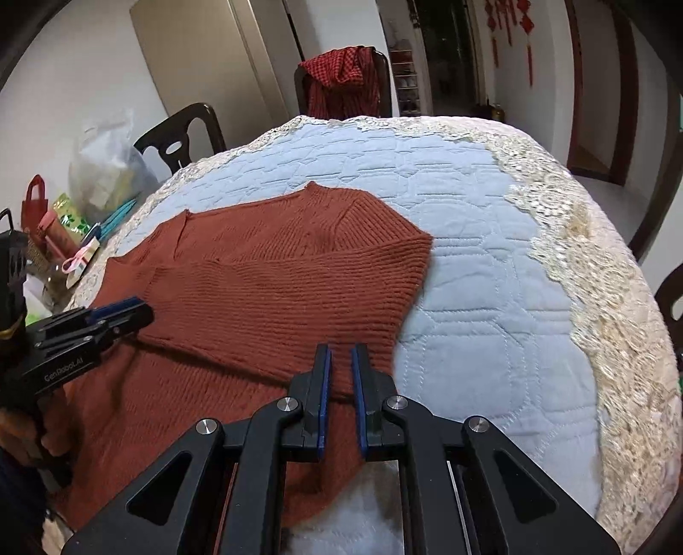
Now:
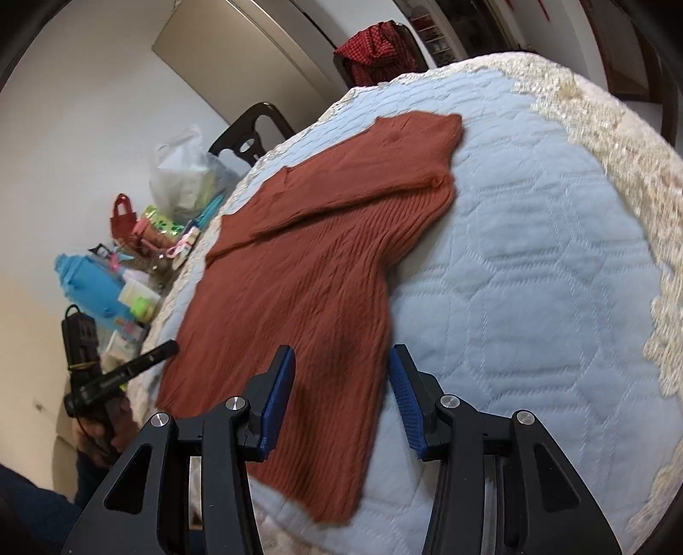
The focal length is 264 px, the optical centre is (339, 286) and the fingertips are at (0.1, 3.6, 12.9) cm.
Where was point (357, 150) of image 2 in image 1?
[271, 231]
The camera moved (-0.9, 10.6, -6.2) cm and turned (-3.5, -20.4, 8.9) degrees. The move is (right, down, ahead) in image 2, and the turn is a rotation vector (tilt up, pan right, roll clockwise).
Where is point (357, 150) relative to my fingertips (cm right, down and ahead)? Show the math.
Same point in image 1: (271, 231)
Lens distortion: too large to triangulate
Depth by eye ~ 28.6 cm
Right of the camera ~ 2.2 cm
Down from the camera ~ -16.5 cm
From the fingertips = (right, down, depth) - fingertips = (2.2, -16.5, 28.6) - (0.1, 3.6, 12.9) = (2.1, -20.1, 15.7) cm
If I closed now, would that point be between the fingertips? no
